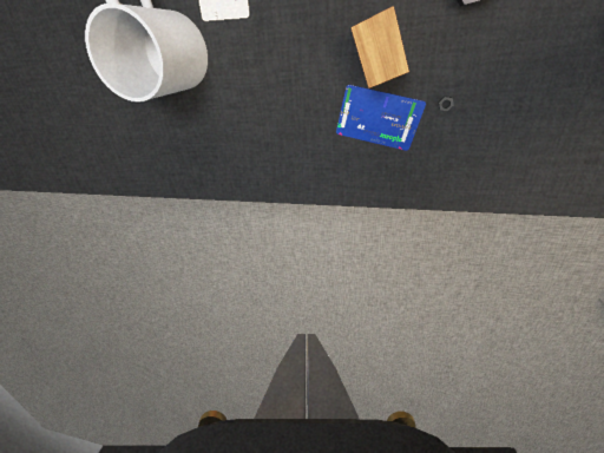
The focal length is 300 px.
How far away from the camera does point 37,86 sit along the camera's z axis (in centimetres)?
42.3

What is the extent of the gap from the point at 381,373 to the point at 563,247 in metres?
1.239

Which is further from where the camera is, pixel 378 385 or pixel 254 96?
pixel 378 385

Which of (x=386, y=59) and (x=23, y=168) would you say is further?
(x=23, y=168)

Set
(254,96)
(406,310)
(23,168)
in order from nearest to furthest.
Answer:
1. (254,96)
2. (23,168)
3. (406,310)

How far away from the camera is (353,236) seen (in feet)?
4.794

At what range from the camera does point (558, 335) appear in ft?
4.842

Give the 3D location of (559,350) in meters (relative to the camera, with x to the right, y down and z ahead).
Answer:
(1.291, 0.624, 1.521)

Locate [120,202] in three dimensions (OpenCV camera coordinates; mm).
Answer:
(-1019, -136, 1709)

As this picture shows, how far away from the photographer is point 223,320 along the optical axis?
2.050m

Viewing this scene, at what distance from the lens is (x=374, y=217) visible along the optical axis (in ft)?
4.534

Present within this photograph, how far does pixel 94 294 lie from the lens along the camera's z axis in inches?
88.96

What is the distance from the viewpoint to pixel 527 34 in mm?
273

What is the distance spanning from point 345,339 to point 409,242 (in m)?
0.799

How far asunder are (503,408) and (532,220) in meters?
1.326

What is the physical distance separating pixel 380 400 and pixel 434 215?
148.0cm

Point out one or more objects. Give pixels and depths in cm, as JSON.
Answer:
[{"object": "block", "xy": [380, 47], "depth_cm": 26.1}, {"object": "nut", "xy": [448, 106], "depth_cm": 31.2}, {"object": "mug", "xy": [137, 53], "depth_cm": 34.5}, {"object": "card", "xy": [379, 117], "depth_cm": 33.8}]

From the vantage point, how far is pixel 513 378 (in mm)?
1692
